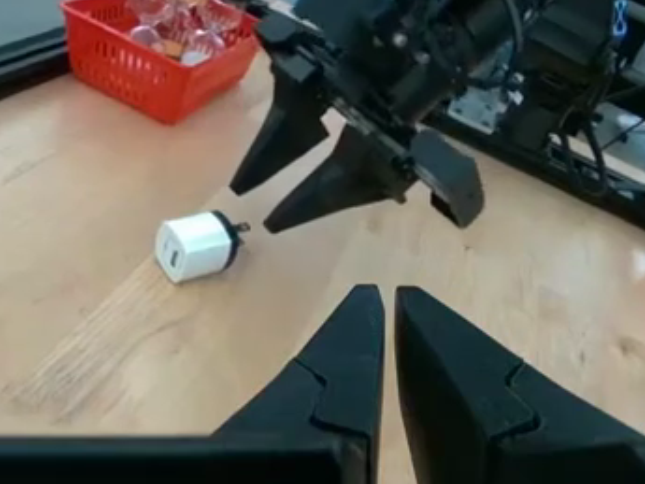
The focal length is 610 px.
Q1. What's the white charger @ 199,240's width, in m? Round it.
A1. ~0.03 metres

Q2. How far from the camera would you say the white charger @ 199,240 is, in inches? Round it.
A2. ~13 inches

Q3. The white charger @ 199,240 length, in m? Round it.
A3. ~0.05 metres

